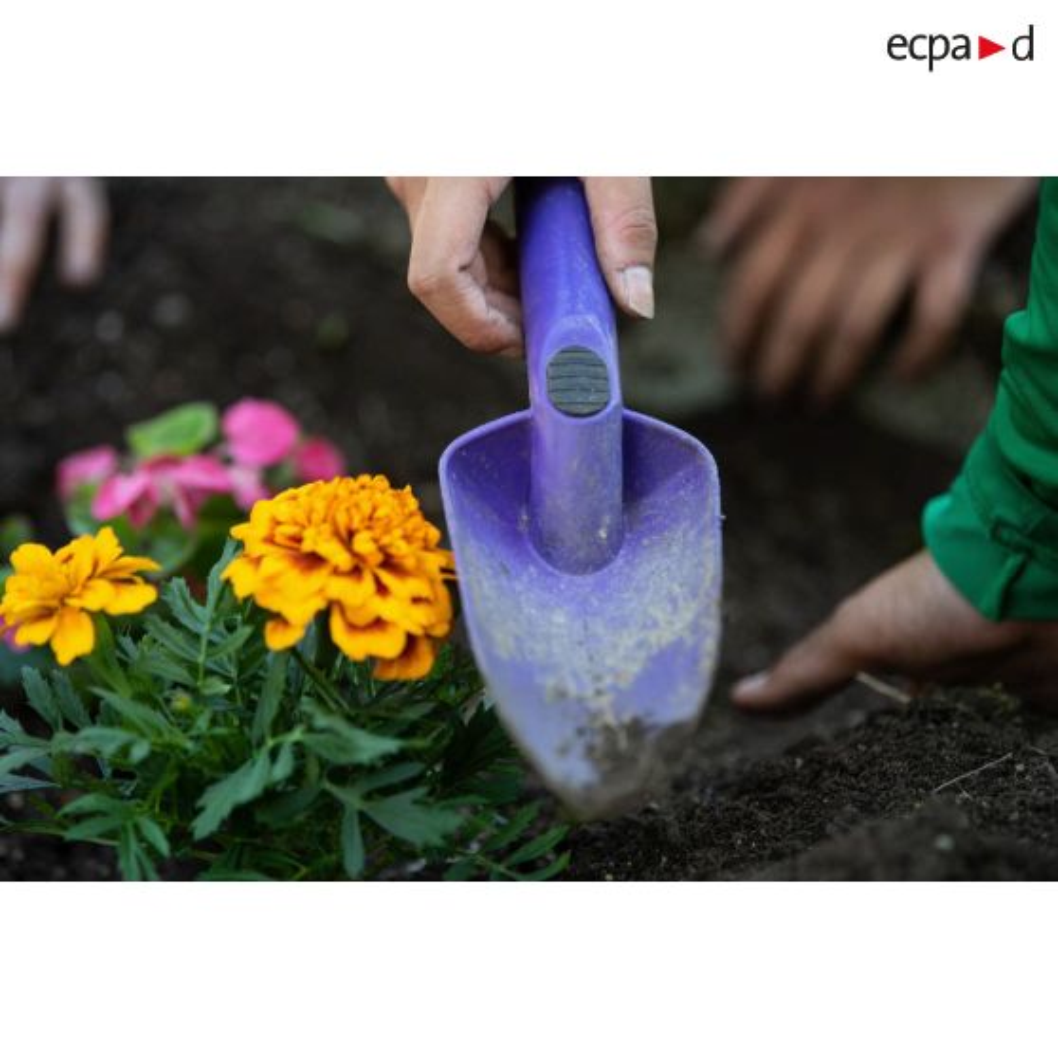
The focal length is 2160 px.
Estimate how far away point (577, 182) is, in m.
0.667
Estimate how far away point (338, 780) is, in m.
0.572
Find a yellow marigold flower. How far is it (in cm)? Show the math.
Position in the image: (349, 571)
Opposite edges: (245, 522), (450, 624)
Span in the image = √((450 − 245)² + (624 − 522)²) = 229 px
Actual span ≈ 5.8 cm
Depth = focal length × actual span / span in the image = 2160 × 5.8 / 229 = 54.7 cm
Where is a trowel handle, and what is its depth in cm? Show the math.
Position in the image: (571, 380)
Opposite edges: (552, 182), (586, 569)
Span in the image = √((586 − 552)² + (569 − 182)²) = 388 px
Actual span ≈ 11.3 cm
Depth = focal length × actual span / span in the image = 2160 × 11.3 / 388 = 62.9 cm
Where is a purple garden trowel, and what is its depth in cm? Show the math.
Position in the image: (583, 539)
Opposite edges: (548, 181), (611, 812)
Span in the image = √((611 − 548)² + (812 − 181)²) = 634 px
Actual span ≈ 18.1 cm
Depth = focal length × actual span / span in the image = 2160 × 18.1 / 634 = 61.7 cm
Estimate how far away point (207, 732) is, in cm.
55.7
